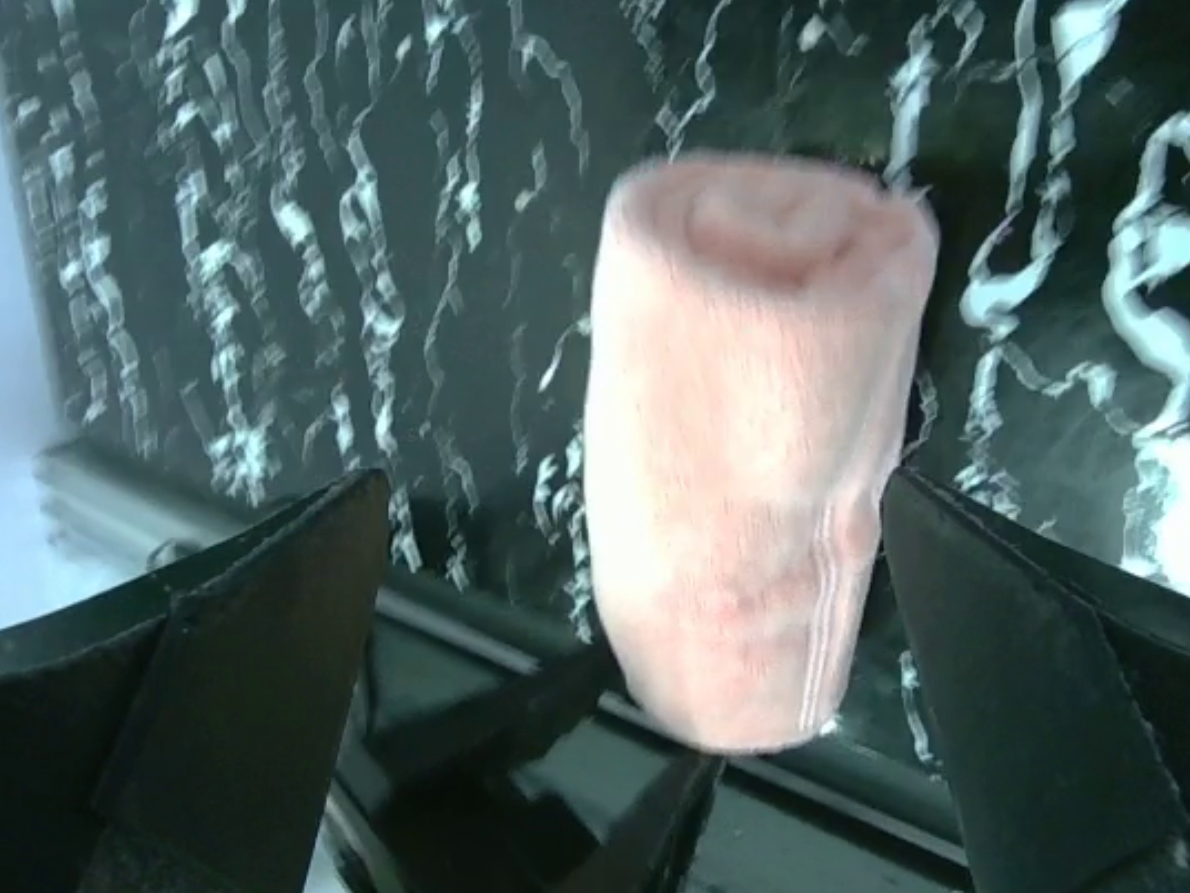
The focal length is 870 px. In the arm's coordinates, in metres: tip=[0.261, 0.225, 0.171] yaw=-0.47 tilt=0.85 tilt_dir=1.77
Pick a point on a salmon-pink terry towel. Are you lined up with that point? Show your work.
Salmon-pink terry towel: at (760, 292)
Going straight down, the gripper lands at: (795, 408)
Offset right in the image ≈ -0.008 m
Offset up in the image ≈ 0.027 m
Image right, in the arm's axes = (cos(yaw), sin(yaw)) = (cos(-0.47), sin(-0.47)) = (0.892, -0.453)
Image up, in the arm's axes = (-sin(yaw), cos(yaw)) = (0.453, 0.892)
Move = offset right · image right + offset up · image up = -0.008 · (0.892, -0.453) + 0.027 · (0.453, 0.892) = (0.005, 0.028) m
New position = tip + move = (0.261, 0.225) + (0.005, 0.028) = (0.266, 0.253) m
Length of the move = √(0.005² + 0.028²) = 0.028 m
Lined up (within 0.02 m)? 0.028 ≥ 0.02, so no
